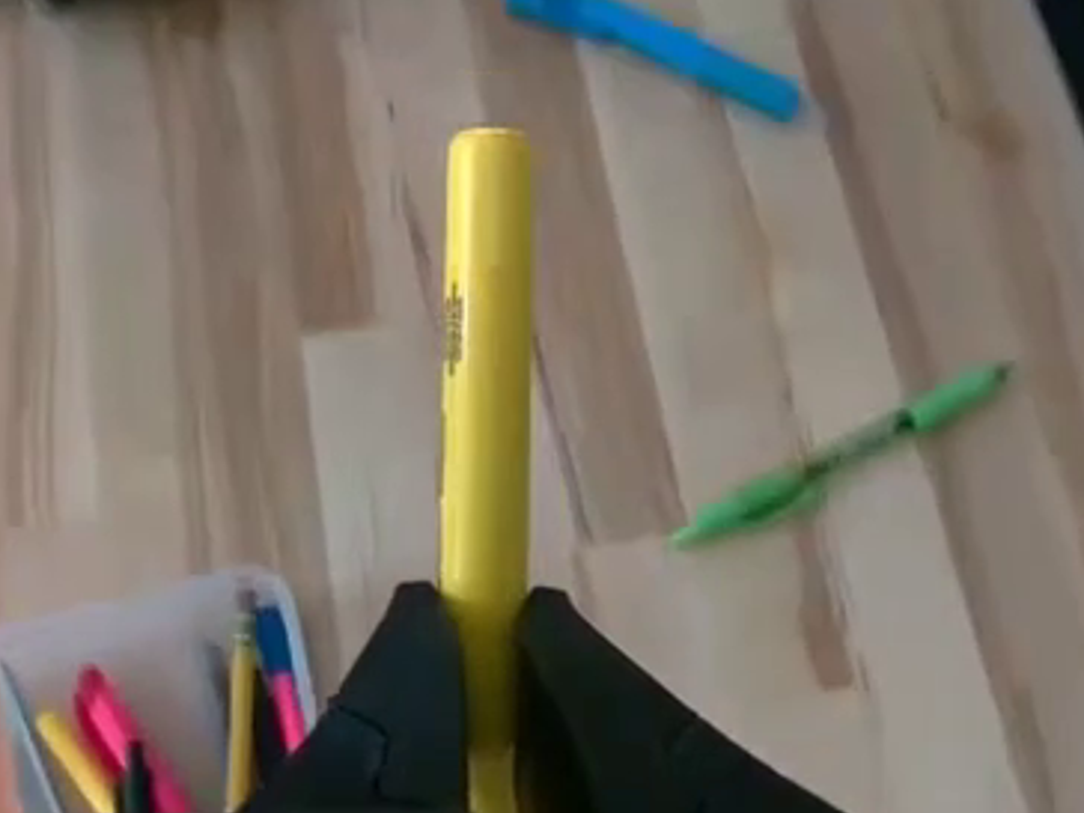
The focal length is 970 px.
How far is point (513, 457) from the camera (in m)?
0.102
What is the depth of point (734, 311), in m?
0.369
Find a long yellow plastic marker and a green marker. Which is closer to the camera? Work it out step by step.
Long yellow plastic marker: pixel (486, 209), depth ~ 10.0 cm
Green marker: pixel (778, 495), depth ~ 34.5 cm
Comparison: 10.0 < 34.5
Closer: long yellow plastic marker
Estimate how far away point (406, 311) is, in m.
0.384
